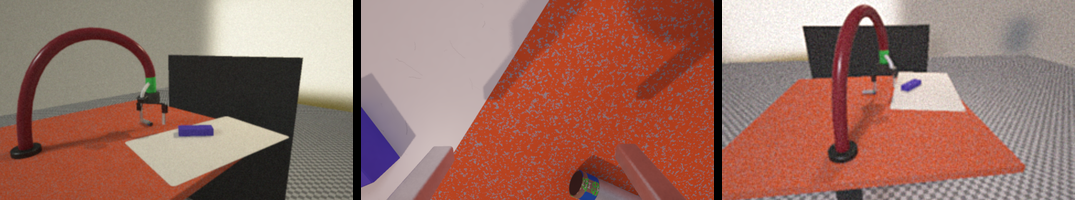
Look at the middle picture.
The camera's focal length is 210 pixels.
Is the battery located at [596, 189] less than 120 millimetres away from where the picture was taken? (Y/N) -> N
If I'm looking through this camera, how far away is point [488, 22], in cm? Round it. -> Its depth is about 13 centimetres.
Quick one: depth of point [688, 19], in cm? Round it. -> 13 centimetres.
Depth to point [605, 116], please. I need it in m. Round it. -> About 0.16 metres.
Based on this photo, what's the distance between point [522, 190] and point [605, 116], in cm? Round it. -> Around 9 centimetres.
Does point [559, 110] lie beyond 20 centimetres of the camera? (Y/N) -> N
